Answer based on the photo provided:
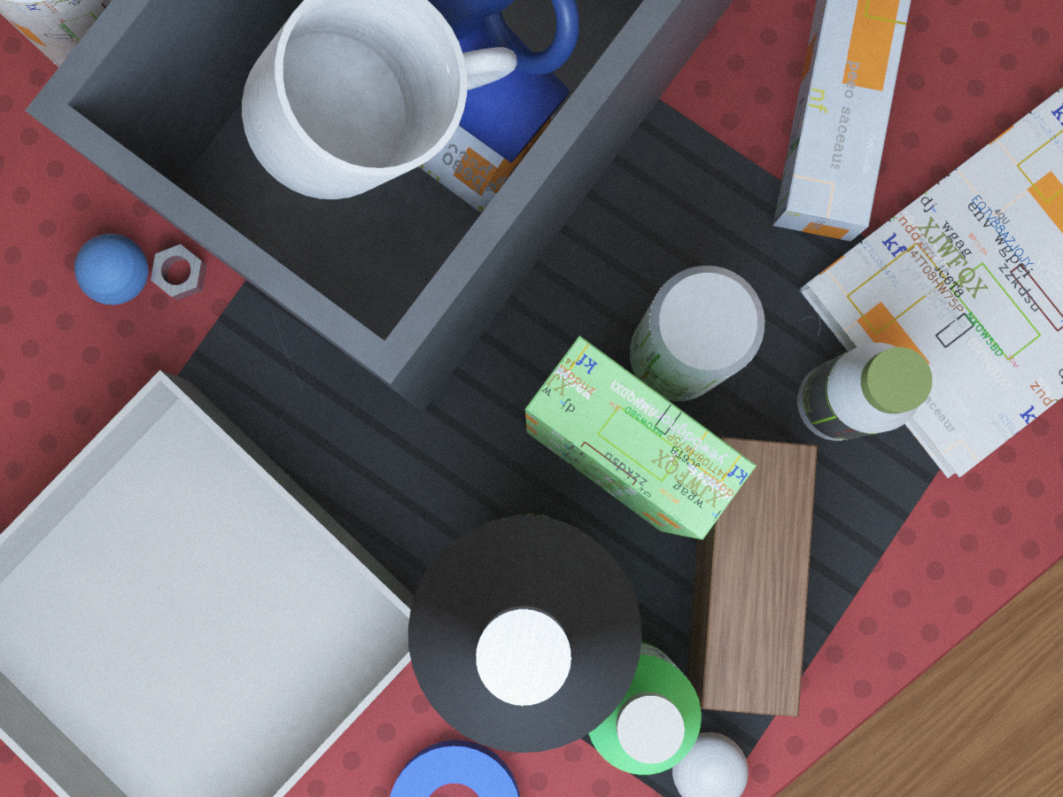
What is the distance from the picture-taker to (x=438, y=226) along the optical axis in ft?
2.455

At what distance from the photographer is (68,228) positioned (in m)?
0.753

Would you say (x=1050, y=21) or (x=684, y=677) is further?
(x=1050, y=21)

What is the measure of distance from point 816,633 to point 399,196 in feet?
1.096

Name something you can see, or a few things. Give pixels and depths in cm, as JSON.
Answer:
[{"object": "box", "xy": [635, 443], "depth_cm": 55.8}, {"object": "ball", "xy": [711, 768], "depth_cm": 68.9}]

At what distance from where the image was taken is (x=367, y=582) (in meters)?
0.732

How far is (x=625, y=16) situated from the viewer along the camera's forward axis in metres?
0.758

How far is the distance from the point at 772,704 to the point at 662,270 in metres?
0.244

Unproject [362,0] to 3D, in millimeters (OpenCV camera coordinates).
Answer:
(-71, -168, 565)

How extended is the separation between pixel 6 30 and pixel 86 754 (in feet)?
1.338

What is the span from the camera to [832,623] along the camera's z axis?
734 millimetres

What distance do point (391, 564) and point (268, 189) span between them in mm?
220

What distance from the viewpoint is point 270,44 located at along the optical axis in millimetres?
564

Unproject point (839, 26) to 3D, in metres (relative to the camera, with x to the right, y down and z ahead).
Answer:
(0.165, -0.200, 0.718)

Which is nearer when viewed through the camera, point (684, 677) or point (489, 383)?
point (684, 677)

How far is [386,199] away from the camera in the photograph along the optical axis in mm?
749

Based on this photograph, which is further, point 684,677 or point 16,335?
point 16,335

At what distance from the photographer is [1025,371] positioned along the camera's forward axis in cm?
72.3
